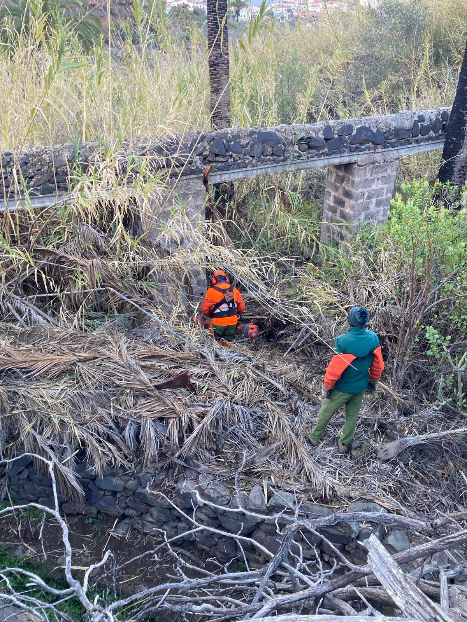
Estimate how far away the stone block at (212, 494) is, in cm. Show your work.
Endpoints: (198, 485), (230, 498)
True span ≈ 29.5 cm
Span in the image = √((230 − 198)² + (498 − 485)²) = 35 px
Focal length ≈ 480 px
Distance from the camera = focal length × true span ÷ span in the image = 480 × 29.5 ÷ 35 = 404.6 cm
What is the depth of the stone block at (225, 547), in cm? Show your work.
Endpoints: (225, 536), (225, 561)
True span ≈ 21.7 cm
Span in the image = 561 − 536 = 25 px
Distance from the camera = focal length × true span ÷ span in the image = 480 × 21.7 ÷ 25 = 416.6 cm
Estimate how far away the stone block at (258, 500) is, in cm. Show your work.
Endpoints: (256, 484), (263, 513)
True span ≈ 24.9 cm
Span in the image = √((263 − 256)² + (513 − 484)²) = 30 px
Distance from the camera = focal length × true span ÷ span in the image = 480 × 24.9 ÷ 30 = 398.4 cm
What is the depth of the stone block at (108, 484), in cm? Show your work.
Endpoints: (95, 481), (125, 486)
True span ≈ 27.2 cm
Span in the image = √((125 − 95)² + (486 − 481)²) = 30 px
Distance from the camera = focal length × true span ÷ span in the image = 480 × 27.2 ÷ 30 = 435.2 cm
